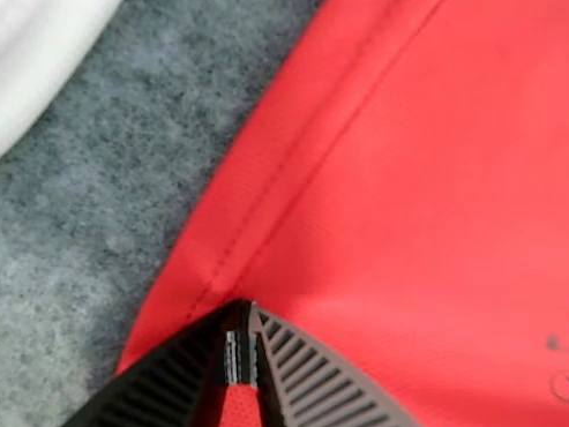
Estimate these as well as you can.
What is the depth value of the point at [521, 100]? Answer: Somewhere near 11.3 centimetres.
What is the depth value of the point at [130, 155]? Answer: Somewhere near 10.8 centimetres.
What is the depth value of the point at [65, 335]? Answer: Somewhere near 11.7 centimetres.
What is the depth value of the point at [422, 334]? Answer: Somewhere near 12.2 centimetres.
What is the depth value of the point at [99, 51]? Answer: Somewhere near 10.2 centimetres.
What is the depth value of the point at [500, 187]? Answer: Somewhere near 11.7 centimetres.
